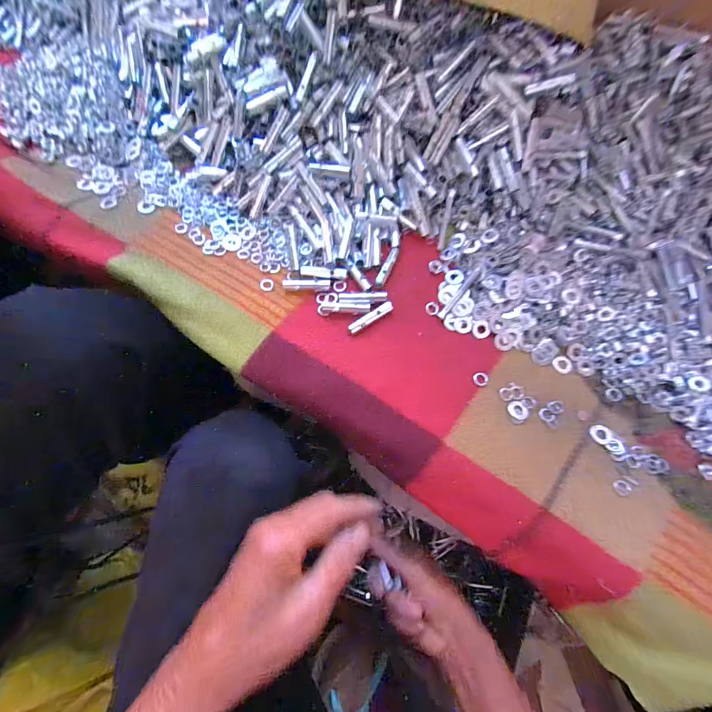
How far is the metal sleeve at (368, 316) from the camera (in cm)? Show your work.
Opposite edges: (348, 331), (392, 304)
True span: about 4.6 cm
Span in pixels = sqrt((392 - 348)^2 + (331 - 304)^2) = 52 px
Focal length: about 360 px
Depth = focal length * true span / span in pixels = 360 * 4.6 / 52 = 31.8 cm
